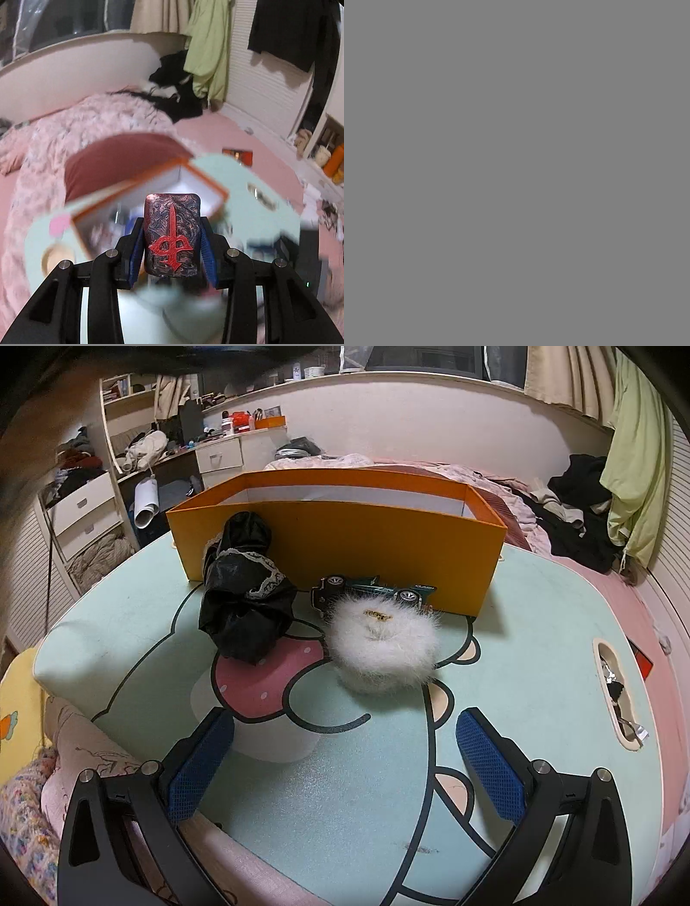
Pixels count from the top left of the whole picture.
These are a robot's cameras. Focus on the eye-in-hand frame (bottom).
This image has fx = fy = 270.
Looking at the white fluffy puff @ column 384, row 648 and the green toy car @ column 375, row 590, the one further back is the green toy car.
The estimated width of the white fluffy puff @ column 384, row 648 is 5.6 centimetres.
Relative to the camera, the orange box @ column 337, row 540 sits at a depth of 15.0 centimetres.
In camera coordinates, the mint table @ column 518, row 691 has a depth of 12.3 centimetres.
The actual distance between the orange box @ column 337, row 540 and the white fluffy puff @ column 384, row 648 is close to 7.4 centimetres.
